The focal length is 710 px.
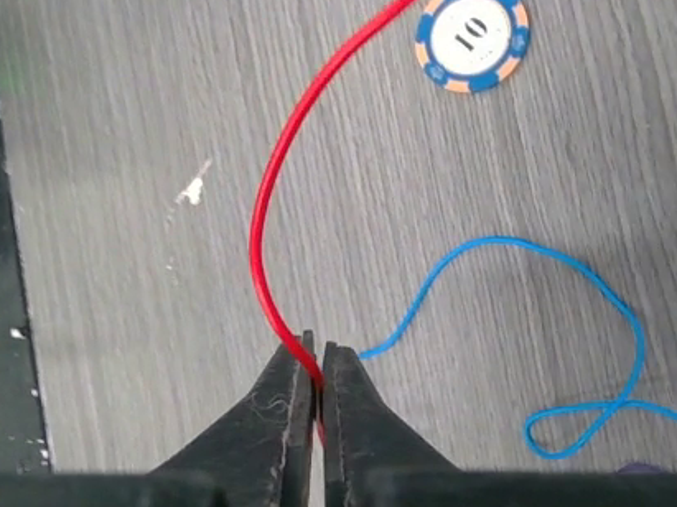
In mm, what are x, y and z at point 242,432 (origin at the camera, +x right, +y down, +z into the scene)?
(-13, 24, 93)

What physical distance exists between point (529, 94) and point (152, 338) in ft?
0.595

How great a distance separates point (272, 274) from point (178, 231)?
0.156 ft

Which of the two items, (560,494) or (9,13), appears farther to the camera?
(9,13)

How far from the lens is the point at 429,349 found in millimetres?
260

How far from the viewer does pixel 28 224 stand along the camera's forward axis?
1.087 feet

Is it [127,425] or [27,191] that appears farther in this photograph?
[27,191]

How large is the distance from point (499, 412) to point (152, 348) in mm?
148

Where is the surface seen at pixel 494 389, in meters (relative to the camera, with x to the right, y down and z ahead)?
(0.055, 0.048, 0.251)

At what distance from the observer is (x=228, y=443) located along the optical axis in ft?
0.294

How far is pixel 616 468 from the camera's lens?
235 millimetres

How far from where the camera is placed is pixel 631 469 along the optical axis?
0.241m

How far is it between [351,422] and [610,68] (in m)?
0.187

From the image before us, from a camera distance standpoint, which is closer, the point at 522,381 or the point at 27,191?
the point at 522,381

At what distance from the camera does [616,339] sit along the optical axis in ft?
0.776

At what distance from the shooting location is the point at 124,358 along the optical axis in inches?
12.20

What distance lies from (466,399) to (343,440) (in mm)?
172

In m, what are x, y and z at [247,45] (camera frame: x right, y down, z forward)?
(-0.037, -0.084, 0.290)

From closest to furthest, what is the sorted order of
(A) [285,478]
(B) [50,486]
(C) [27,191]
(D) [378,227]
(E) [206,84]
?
1. (B) [50,486]
2. (A) [285,478]
3. (D) [378,227]
4. (E) [206,84]
5. (C) [27,191]

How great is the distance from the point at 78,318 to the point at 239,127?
0.379ft

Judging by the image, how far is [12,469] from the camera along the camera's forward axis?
331 millimetres

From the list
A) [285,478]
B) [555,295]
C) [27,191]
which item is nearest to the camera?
[285,478]

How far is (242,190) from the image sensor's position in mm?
290
